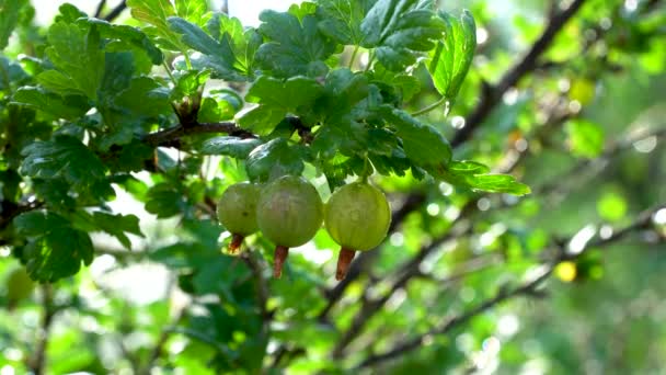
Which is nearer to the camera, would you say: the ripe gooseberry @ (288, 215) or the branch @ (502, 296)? ripe gooseberry
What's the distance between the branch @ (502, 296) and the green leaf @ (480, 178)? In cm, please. 26.6
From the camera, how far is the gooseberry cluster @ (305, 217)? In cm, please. 29.9
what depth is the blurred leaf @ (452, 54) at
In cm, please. 31.1
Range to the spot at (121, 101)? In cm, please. 32.1
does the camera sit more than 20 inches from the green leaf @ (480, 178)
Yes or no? no
